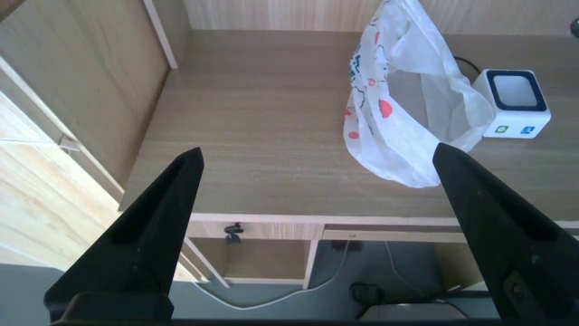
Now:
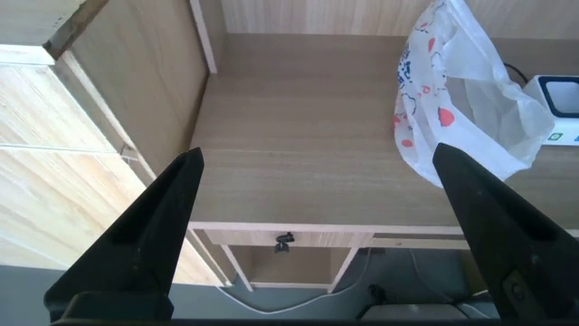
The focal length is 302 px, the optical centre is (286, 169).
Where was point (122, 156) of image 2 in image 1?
[61, 146]
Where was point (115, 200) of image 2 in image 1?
[66, 191]
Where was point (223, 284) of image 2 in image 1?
[199, 280]
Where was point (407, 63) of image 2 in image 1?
[357, 57]
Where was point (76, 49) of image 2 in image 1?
out of view
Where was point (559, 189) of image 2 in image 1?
[503, 180]
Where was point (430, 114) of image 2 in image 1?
[374, 106]
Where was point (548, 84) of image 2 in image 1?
[496, 78]
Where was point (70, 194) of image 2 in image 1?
[21, 186]
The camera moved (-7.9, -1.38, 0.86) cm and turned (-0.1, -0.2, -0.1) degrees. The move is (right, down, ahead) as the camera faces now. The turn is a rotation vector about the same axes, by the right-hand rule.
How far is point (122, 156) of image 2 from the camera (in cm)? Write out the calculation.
Match in image 1: (61, 146)
Lens distortion: small
With the camera's turn undone = (61, 146) rotated by (0.1, 0.2, 0.1) degrees = (63, 145)
Shift in x = 63 - 122 = -59 px
Pixels from centre = 63 - 286 = -223 px
Depth = (focal length × move right - pixels from centre × move ahead) / shift = (302 × (-7.9) - (-223) × 0.86) / (-59) = (-2385.8 - (-191.78)) / (-59) = -2194.02 / (-59) = 37.2 cm
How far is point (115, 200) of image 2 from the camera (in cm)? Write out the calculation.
Match in image 1: (66, 191)
Lens distortion: small
With the camera's turn undone = (66, 191) rotated by (0.1, 0.2, 0.1) degrees = (68, 190)
Shift in x = 68 - 115 = -47 px
Pixels from centre = 68 - 286 = -218 px
Depth = (focal length × move right - pixels from centre × move ahead) / shift = (302 × (-7.9) - (-218) × 0.86) / (-47) = (-2385.8 - (-187.48)) / (-47) = -2198.32 / (-47) = 46.8 cm
